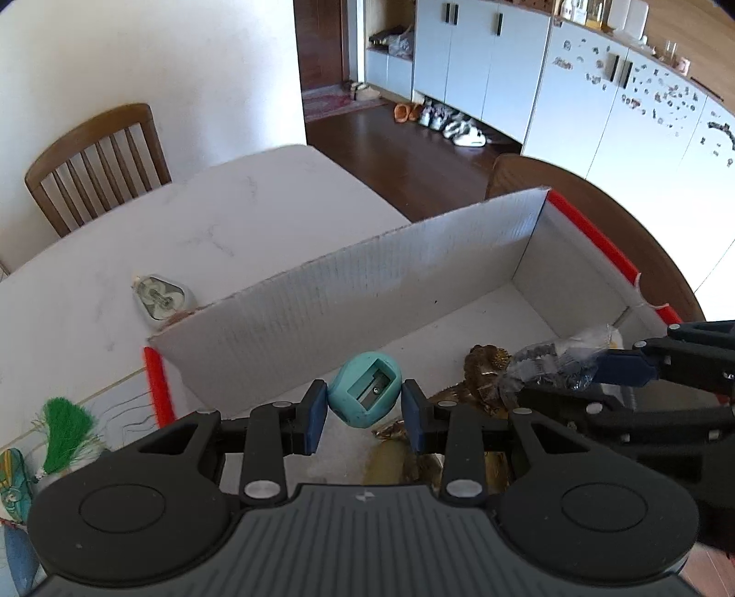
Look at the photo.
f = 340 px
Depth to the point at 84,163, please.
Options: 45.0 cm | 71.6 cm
71.6 cm
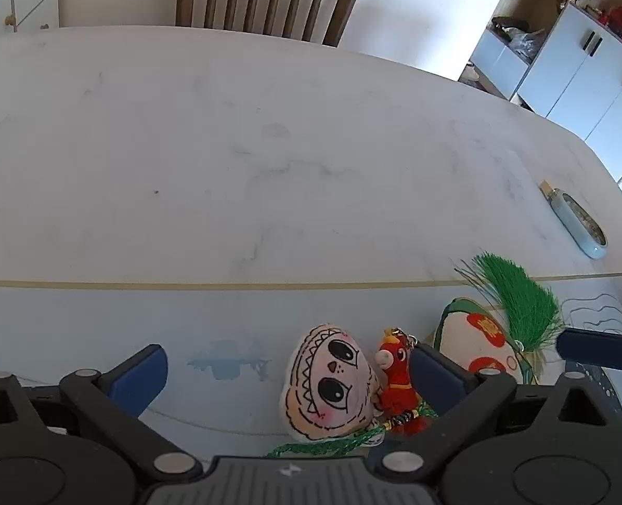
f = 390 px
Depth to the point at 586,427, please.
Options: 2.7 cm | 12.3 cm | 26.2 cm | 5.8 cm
5.8 cm
